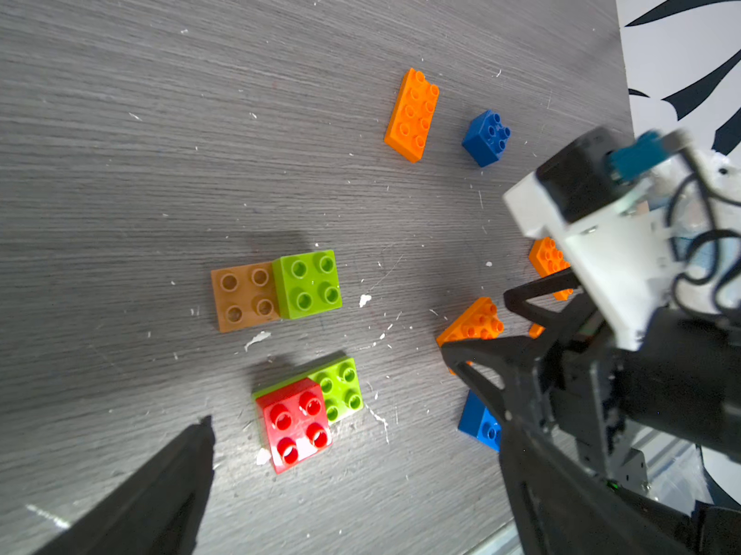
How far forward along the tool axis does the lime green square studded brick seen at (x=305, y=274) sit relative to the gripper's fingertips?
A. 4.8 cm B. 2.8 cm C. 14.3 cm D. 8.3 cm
D
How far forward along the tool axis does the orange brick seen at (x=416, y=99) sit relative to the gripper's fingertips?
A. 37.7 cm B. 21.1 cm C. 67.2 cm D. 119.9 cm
B
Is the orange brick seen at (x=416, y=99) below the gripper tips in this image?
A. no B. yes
A
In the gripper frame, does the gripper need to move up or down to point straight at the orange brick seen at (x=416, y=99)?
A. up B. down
A
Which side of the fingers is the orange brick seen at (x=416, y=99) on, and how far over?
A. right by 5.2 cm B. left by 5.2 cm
A
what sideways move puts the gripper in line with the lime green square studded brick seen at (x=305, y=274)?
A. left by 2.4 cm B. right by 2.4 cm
A
